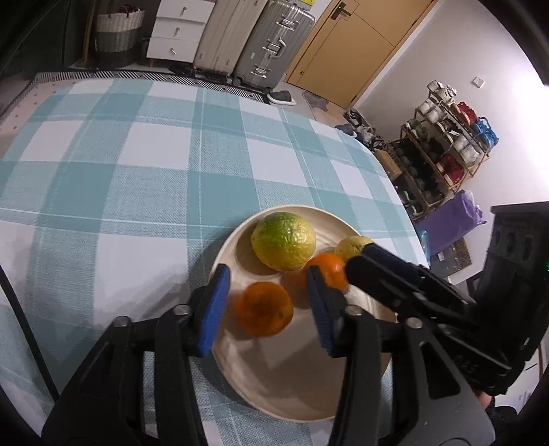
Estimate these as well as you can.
| width of the bumpy green-yellow fruit seen at (283,240) in scene | 2.1 in |
| more distant of the teal-and-white checked table seen at (137,165) / the cream plate seen at (275,388) | The teal-and-white checked table |
| closer to viewer the yellow fruit seen at (352,245) vs the bumpy green-yellow fruit seen at (283,240) | The bumpy green-yellow fruit |
